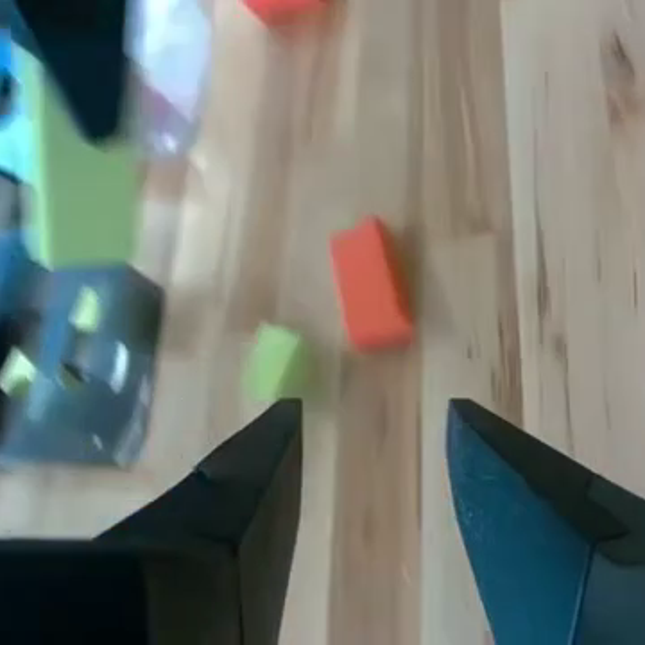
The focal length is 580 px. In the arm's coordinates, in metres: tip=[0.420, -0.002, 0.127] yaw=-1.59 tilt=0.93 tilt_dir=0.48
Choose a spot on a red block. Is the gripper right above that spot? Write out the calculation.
Red block: pixel (371, 292)
Spot straight below the gripper: (564, 510)
Gap right in the picture ≈ -0.068 m
Gap up in the picture ≈ 0.104 m
Picture right, in the arm's axes = (cos(yaw), sin(yaw)) = (cos(-1.59), sin(-1.59)) = (-0.019, -1.000)
Picture up, in the arm's axes = (-sin(yaw), cos(yaw)) = (1.000, -0.019)
Move = gap right × picture right + gap up × picture up = -0.068 × (-0.019, -1.000) + 0.104 × (1.000, -0.019) = (0.105, 0.066) m
New position = tip + move = (0.420, -0.002) + (0.105, 0.066) = (0.525, 0.064) m
Length of the move = √(0.105² + 0.066²) = 0.124 m
Lined up (within 0.02 m)? 0.124 ≥ 0.02, so no
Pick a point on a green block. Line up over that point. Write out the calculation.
Green block: pixel (276, 364)
Spot straight below the gripper: (564, 510)
Gap right in the picture ≈ -0.123 m
Gap up in the picture ≈ 0.078 m
Picture right, in the arm's axes = (cos(yaw), sin(yaw)) = (cos(-1.59), sin(-1.59)) = (-0.019, -1.000)
Picture up, in the arm's axes = (-sin(yaw), cos(yaw)) = (1.000, -0.019)
Move = gap right × picture right + gap up × picture up = -0.123 × (-0.019, -1.000) + 0.078 × (1.000, -0.019) = (0.080, 0.122) m
New position = tip + move = (0.420, -0.002) + (0.080, 0.122) = (0.500, 0.120) m
Length of the move = √(0.080² + 0.122²) = 0.146 m
Already lined up (within 0.02 m)? 0.146 ≥ 0.02, so no
